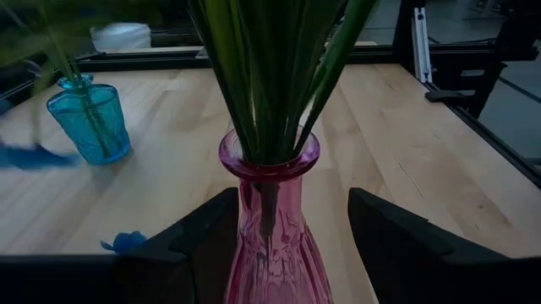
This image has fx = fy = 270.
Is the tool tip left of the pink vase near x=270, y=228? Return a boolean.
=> False
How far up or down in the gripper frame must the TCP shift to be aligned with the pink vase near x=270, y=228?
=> Down 1.0 centimeters.
